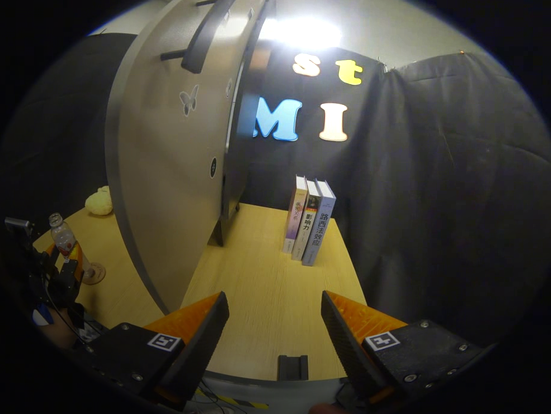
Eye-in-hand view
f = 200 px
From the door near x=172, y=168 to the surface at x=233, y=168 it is twenty-nine centimetres.
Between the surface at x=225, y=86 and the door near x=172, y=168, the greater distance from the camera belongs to the surface at x=225, y=86.
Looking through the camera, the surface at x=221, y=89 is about twenty-seven centimetres away.
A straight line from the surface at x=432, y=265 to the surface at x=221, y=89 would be ninety-five centimetres long.
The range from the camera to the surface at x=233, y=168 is forty-seven centimetres.
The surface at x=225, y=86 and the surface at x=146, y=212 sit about twenty-nine centimetres from each other.
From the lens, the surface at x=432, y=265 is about fifty-six centimetres away.
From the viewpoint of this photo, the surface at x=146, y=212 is fifteen centimetres away.
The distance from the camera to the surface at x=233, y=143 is forty-two centimetres.
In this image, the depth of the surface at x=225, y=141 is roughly forty centimetres.
